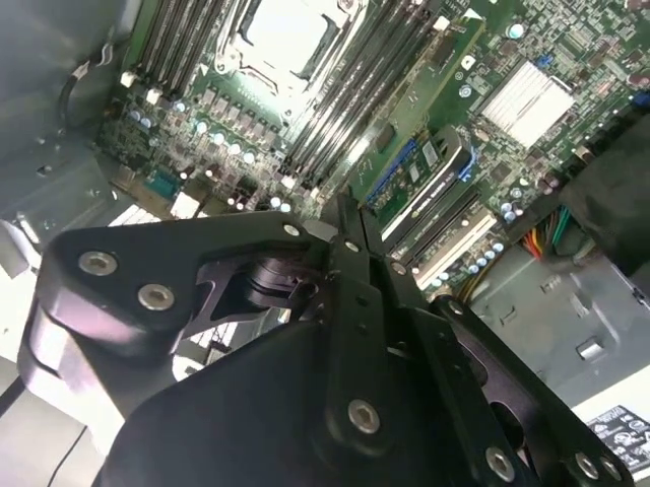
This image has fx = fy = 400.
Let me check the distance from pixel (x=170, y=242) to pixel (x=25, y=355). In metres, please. I'd say 0.035 m.
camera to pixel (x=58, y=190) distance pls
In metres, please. 0.244 m, roughly.
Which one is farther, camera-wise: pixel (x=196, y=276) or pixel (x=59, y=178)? The more distant is pixel (x=59, y=178).
